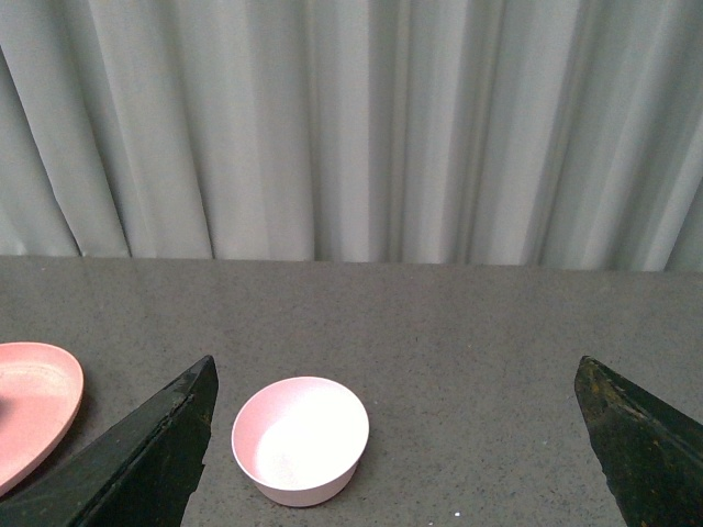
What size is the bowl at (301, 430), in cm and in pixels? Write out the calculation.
Real size ~ 11.9 cm
Edge pixels: (253, 480), (354, 394)
Apparent size = sqrt((354 - 253)**2 + (480 - 394)**2) = 133 px
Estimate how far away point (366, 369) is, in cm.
51.6
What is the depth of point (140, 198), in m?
0.669
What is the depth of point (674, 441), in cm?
7.2
